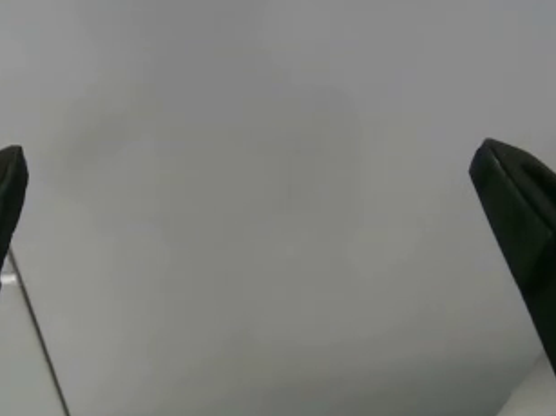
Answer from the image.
Tell me how far into the scene point column 401, row 378 sits, measured from the camera. No need to be exact.
=> 0.49 metres
Could you tell me how far apart point column 457, row 210 and point column 221, row 174 really are? No need to be exact.
=> 0.15 metres
camera to point column 399, row 24 distance pls
No need to be exact.
=> 0.24 metres
Of point column 221, row 174 and point column 457, row 210, which lies nearer to the camera?
=> point column 221, row 174
Which is nearer to the camera, would you say: point column 431, row 214 or point column 439, row 284?
=> point column 431, row 214
